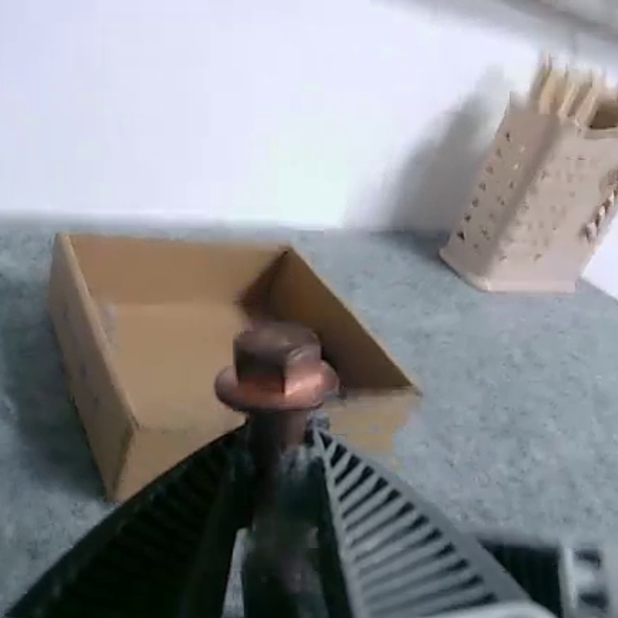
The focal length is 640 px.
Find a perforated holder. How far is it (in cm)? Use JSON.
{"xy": [551, 179], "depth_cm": 52.8}
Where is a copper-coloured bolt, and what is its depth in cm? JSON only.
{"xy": [276, 377], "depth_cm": 10.7}
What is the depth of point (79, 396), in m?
0.312
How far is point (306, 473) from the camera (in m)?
0.112
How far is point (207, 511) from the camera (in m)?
0.104
